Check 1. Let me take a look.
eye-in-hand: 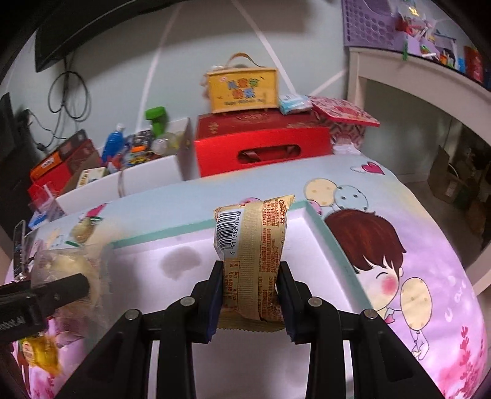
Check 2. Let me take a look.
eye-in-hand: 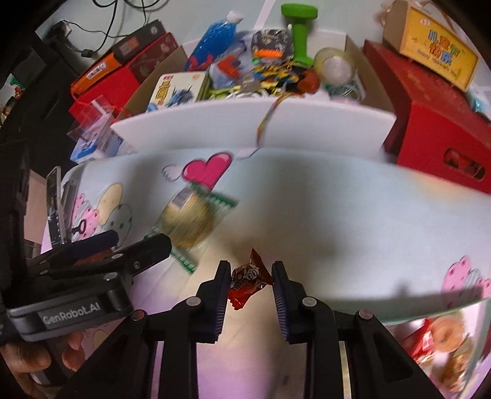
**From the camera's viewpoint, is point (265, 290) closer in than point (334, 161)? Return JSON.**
{"result": true}

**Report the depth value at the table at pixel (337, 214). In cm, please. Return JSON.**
{"result_cm": 16}

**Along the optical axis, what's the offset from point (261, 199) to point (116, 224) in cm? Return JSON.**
{"result_cm": 3}

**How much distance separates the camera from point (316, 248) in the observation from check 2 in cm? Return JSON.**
{"result_cm": 15}

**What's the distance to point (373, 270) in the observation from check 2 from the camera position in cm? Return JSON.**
{"result_cm": 14}

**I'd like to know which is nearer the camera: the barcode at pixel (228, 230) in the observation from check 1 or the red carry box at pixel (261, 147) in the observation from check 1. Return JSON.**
{"result": "barcode"}

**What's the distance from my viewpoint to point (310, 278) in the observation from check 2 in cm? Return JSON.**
{"result_cm": 15}

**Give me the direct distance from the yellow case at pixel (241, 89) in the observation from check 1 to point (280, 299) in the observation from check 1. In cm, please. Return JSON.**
{"result_cm": 54}

